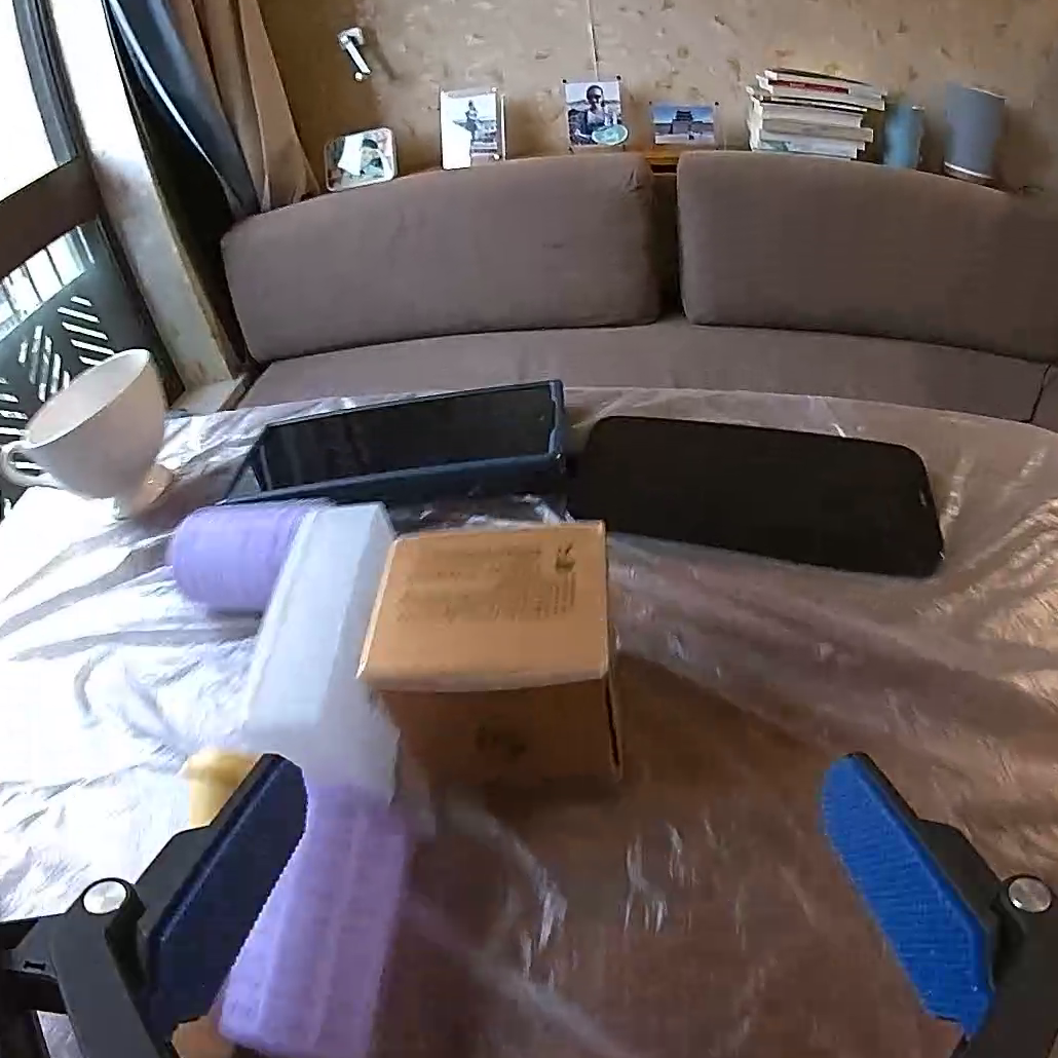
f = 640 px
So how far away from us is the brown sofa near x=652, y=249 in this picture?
104.8 cm

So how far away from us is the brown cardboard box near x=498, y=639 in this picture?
13.9 cm

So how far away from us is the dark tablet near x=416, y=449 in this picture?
26.1 cm

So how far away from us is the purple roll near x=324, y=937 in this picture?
12.4 cm

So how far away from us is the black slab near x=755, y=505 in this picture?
22.6 cm

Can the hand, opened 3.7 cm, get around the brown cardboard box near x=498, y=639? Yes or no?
no

